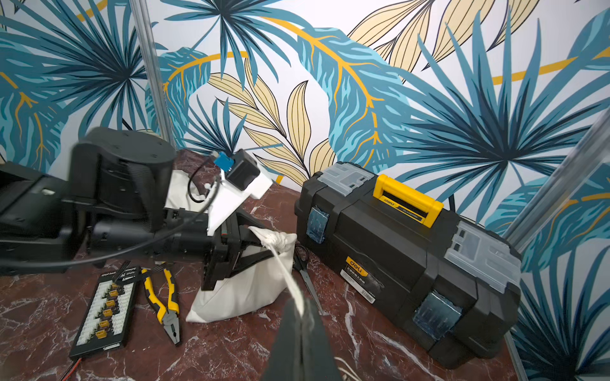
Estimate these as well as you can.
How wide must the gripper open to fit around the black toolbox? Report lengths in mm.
246
